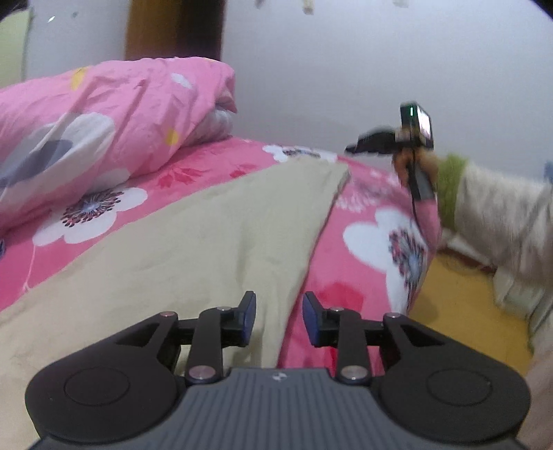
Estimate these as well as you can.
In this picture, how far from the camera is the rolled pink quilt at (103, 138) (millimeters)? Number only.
389
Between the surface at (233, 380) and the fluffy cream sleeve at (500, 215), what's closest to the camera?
surface at (233, 380)
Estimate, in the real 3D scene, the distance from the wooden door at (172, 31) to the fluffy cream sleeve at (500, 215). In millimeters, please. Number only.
3017
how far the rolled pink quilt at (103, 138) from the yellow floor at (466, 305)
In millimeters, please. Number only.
1418
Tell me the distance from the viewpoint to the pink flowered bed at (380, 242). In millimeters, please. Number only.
353
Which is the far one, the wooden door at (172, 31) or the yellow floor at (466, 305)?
wooden door
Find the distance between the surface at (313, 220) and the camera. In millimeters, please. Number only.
381
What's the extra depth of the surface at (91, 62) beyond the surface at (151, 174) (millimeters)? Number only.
952
